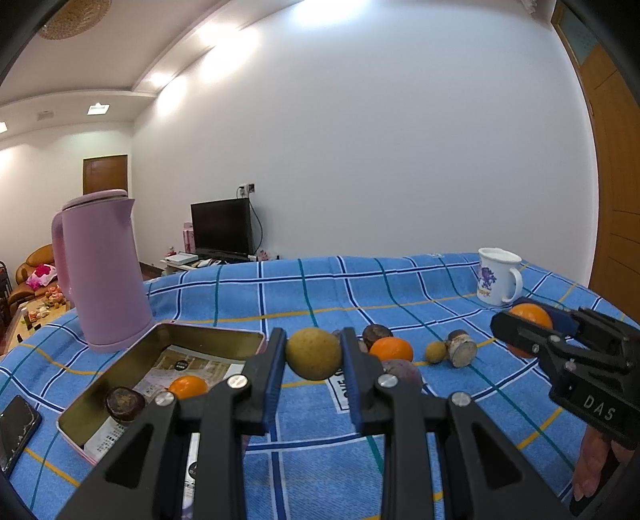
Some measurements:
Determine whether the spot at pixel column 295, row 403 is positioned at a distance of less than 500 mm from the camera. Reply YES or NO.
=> YES.
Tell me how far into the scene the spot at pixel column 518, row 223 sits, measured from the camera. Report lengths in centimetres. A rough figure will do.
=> Approximately 98 cm.
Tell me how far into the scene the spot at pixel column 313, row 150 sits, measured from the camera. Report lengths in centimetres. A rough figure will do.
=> Approximately 149 cm.
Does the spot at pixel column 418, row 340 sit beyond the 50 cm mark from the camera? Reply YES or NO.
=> NO.
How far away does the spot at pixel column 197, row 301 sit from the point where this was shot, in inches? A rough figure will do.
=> Approximately 15 in.
